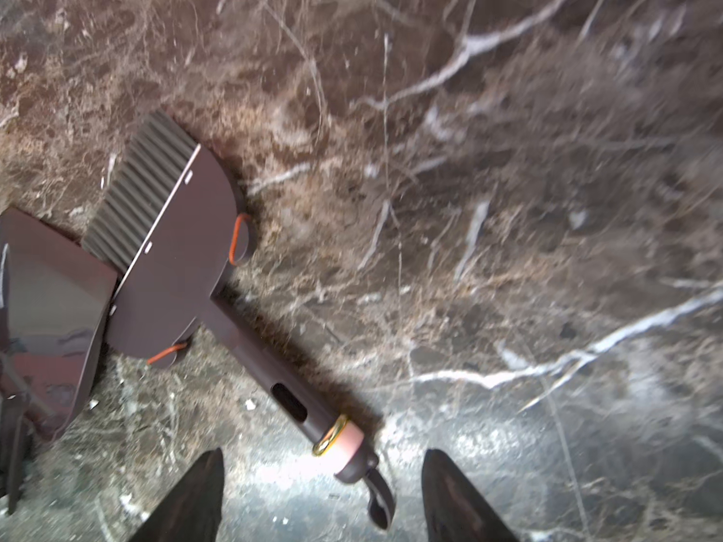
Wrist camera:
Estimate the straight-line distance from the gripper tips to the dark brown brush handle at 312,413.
about 98 millimetres
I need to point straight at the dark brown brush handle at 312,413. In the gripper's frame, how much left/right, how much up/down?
left: 3 millimetres, then down: 62 millimetres
